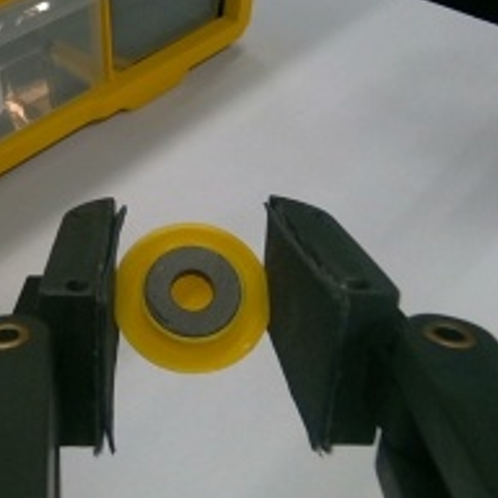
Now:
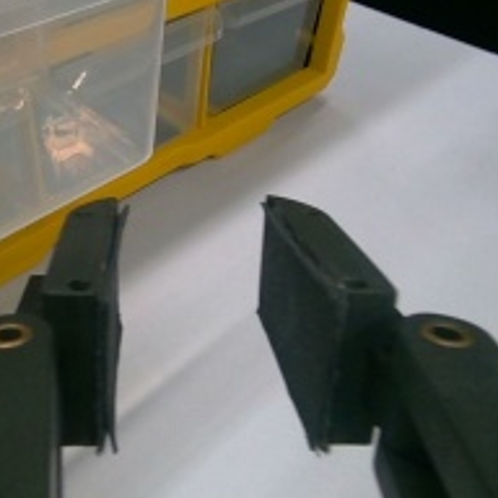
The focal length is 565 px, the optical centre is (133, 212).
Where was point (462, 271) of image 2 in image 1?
[354, 208]
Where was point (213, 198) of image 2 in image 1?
[124, 150]
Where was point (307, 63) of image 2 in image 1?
[220, 12]
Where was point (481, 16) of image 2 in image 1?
out of view
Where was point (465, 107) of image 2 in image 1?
[378, 50]
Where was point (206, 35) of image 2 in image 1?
out of view
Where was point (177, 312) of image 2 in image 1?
hidden
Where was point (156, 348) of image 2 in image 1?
hidden
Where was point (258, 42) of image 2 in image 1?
out of view
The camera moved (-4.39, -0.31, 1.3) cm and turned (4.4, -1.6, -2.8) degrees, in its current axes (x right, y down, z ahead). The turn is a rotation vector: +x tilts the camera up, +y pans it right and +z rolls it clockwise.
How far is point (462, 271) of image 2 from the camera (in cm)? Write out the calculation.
Match in image 1: (354, 208)
Lens distortion: small
Without the rotation = (354, 208) rotated by (-4.4, 1.6, 2.8) degrees = (372, 263)
Disparity in x = 372 - 462 = -90 px
Pixels from centre = 372 - 133 = 239 px
Depth = (focal length * move right - pixels from centre * move ahead) / disparity = (565 * (-4.39) - 239 * 1.3) / (-90) = (-2480.35 - 310.7) / (-90) = -2791.05 / (-90) = 31.0 cm
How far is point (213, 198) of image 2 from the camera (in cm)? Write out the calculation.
Match in image 1: (124, 150)
Lens distortion: small
Without the rotation = (124, 150) rotated by (-4.4, 1.6, 2.8) degrees = (142, 194)
Disparity in x = 142 - 213 = -71 px
Pixels from centre = 142 - 133 = 9 px
Depth = (focal length * move right - pixels from centre * move ahead) / disparity = (565 * (-4.39) - 9 * 1.3) / (-71) = (-2480.35 - 11.7) / (-71) = -2492.05 / (-71) = 35.1 cm
